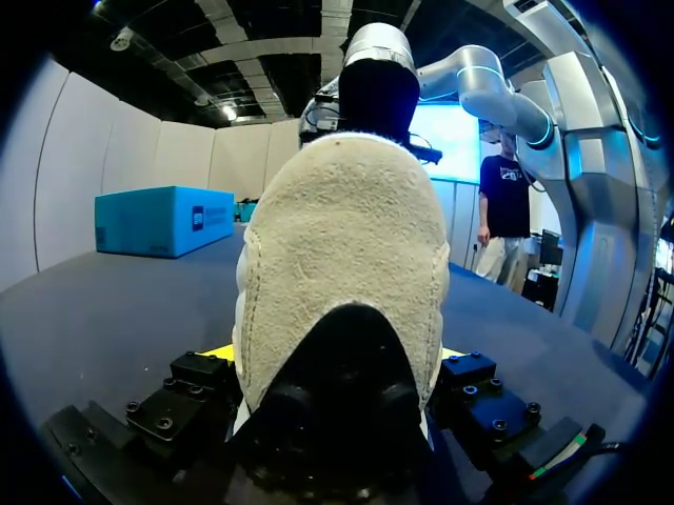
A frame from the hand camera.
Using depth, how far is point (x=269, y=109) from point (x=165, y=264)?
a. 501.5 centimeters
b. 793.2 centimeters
a. 501.5 centimeters
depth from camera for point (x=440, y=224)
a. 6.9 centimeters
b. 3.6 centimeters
a. 6.9 centimeters
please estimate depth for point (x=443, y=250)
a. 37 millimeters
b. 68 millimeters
b. 68 millimeters
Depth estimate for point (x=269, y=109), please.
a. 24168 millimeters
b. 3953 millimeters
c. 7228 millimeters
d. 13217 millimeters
b. 3953 millimeters
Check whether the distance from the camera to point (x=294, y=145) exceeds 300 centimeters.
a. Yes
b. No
b. No
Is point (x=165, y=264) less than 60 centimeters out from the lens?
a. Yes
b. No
a. Yes
